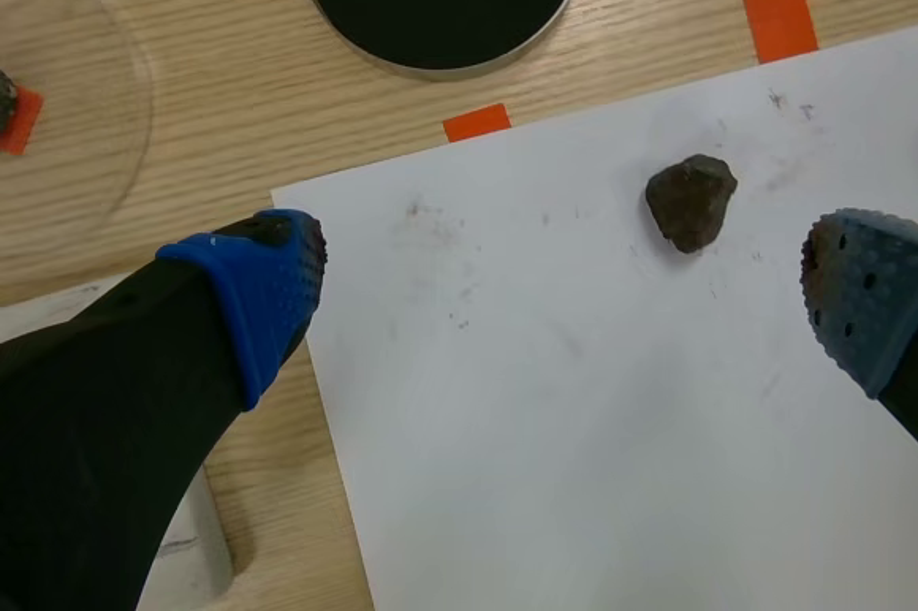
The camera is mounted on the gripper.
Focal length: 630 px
**how far away is the small dark brown rock at pixel [690, 192] from the camera in this shot
Use inches. Answer in JSON.**
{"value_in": 7.1}

**Could a parallel gripper set to 2 inches close around the small dark brown rock at pixel [690, 192]? Answer in JSON.**
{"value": true}

